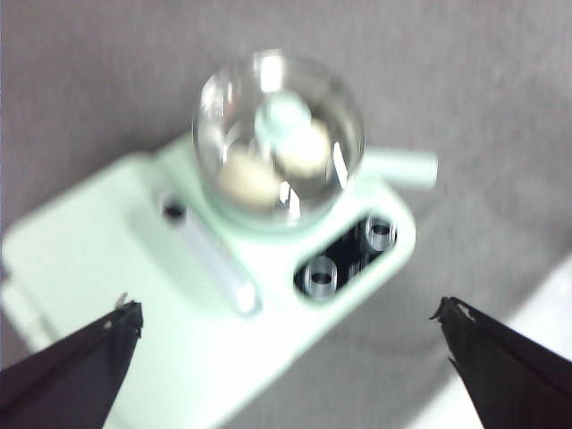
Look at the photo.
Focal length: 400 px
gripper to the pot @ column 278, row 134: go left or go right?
Left, no doubt.

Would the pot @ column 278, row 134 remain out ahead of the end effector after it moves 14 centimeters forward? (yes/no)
Yes.

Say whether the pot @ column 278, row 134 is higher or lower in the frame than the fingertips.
The pot @ column 278, row 134 is higher in the frame.

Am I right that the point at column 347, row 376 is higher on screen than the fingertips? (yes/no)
No.

